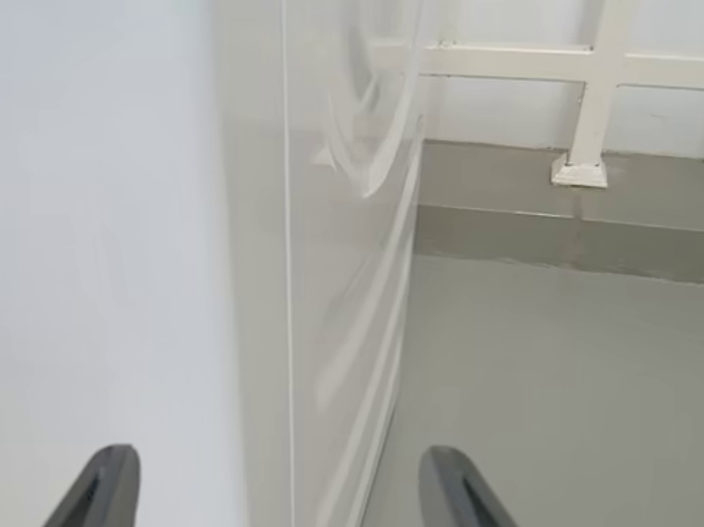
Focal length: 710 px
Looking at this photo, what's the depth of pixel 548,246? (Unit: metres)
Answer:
1.041 metres
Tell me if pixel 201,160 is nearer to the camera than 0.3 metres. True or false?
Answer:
True
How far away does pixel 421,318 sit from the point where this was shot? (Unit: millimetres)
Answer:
928 millimetres
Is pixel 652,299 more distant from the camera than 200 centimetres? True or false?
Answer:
False
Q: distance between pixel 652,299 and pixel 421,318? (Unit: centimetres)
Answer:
30.6 centimetres
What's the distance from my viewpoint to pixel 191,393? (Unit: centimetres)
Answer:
21.2 centimetres
